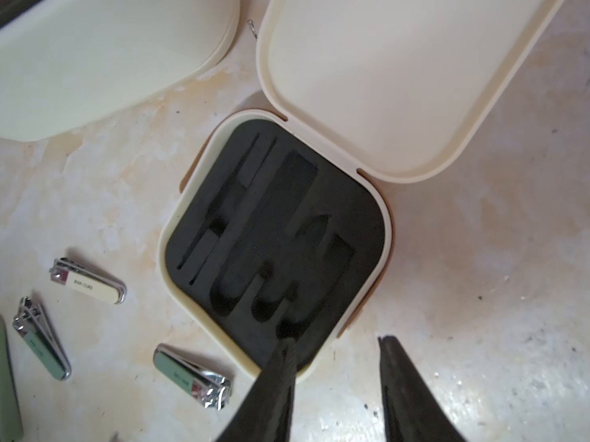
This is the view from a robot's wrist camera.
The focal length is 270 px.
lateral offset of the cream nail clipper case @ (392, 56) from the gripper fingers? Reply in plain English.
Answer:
I'd say 0.030m to the right.
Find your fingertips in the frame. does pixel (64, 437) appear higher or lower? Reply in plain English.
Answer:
Pixel (64, 437) is lower in the frame.
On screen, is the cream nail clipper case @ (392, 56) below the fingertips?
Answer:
No.
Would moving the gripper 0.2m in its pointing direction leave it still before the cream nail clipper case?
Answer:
No.
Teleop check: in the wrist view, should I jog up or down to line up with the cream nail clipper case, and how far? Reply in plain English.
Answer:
A correction of 0.092m up.
